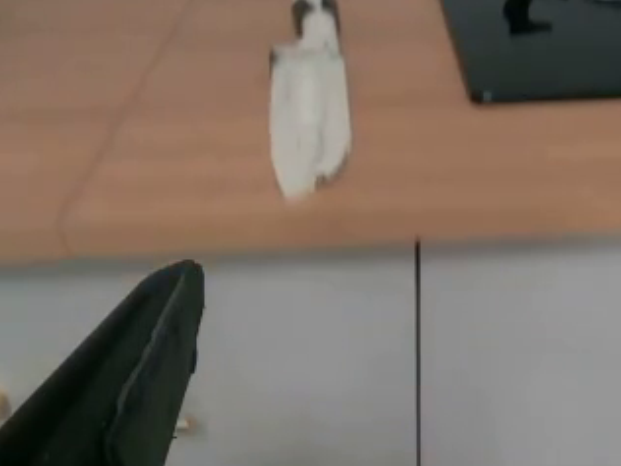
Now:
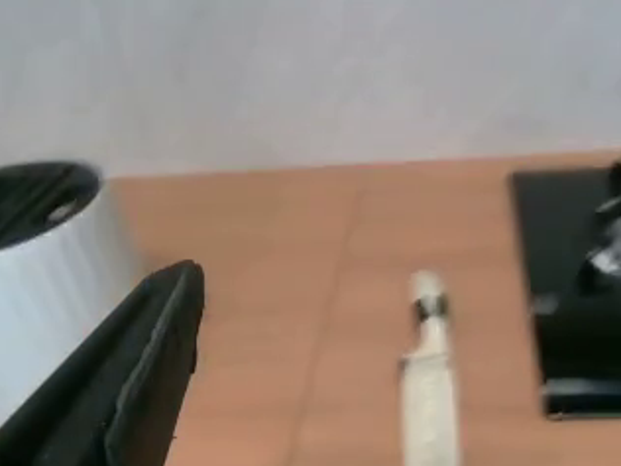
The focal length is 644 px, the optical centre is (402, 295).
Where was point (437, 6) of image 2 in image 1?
out of view
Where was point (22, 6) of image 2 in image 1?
out of view
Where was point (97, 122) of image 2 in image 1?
out of view
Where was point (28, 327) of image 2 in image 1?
out of view
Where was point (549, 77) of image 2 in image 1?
out of view
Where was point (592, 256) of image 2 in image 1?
out of view
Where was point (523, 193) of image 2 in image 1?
out of view
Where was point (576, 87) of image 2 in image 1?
out of view
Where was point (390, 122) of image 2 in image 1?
out of view
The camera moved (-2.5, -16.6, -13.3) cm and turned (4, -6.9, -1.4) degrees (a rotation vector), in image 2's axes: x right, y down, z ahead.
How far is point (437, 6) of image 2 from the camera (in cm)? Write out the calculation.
Same point in image 1: out of view, so can't triangulate
Depth ≈ 77.4 cm
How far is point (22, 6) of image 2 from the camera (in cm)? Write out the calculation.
Same point in image 1: out of view, so can't triangulate
Depth ≈ 80.6 cm
